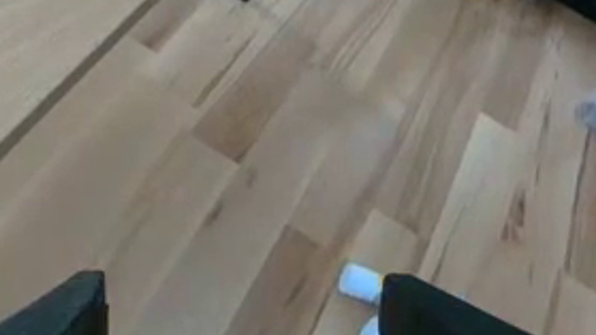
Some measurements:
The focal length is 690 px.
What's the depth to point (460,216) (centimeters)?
49.4

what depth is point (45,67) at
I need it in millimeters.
245

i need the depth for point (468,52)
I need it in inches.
23.7

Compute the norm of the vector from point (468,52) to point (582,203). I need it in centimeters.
15.0

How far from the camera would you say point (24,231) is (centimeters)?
36.0

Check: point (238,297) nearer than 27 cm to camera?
No

